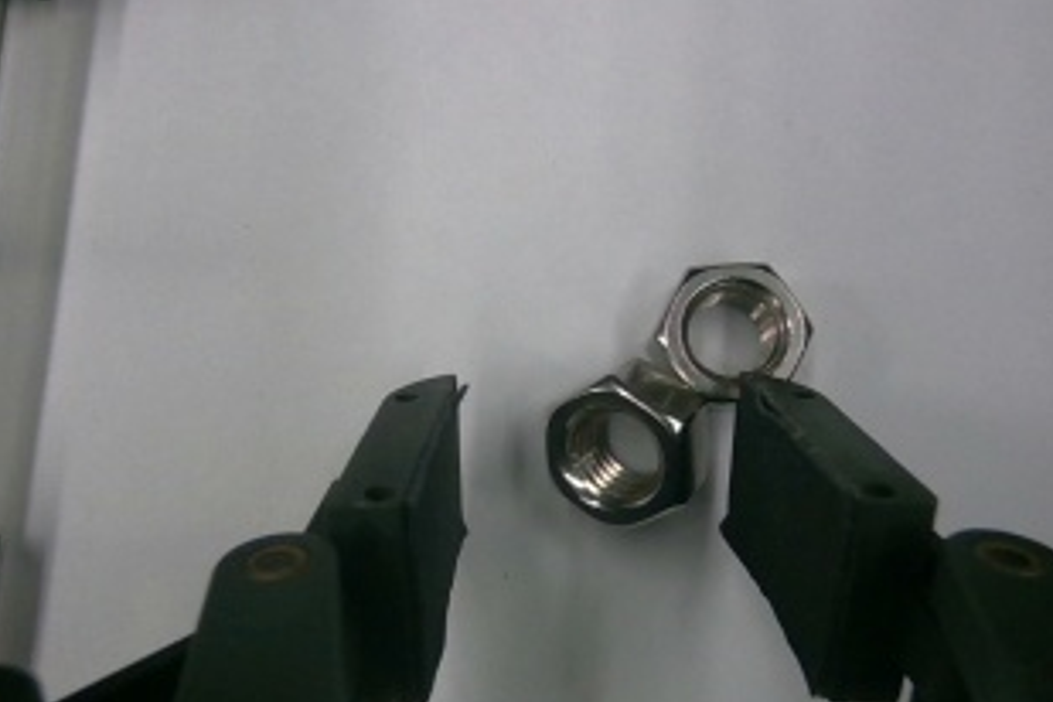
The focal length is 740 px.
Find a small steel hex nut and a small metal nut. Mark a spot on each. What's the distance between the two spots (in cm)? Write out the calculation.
Small steel hex nut: at (625, 492), depth ≈ 10.8 cm
Small metal nut: at (741, 287), depth ≈ 11.0 cm
Gap in the image plane ≈ 3.5 cm
Depth gap = 11.0 - 10.8 = 0.2 cm
Straight-line distance = √(gap in the image plane² + depth gap²) = √(3.5² + 0.2²) = 3.5 cm
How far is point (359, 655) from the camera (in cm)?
6.8
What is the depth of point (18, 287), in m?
0.124
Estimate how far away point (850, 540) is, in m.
0.066
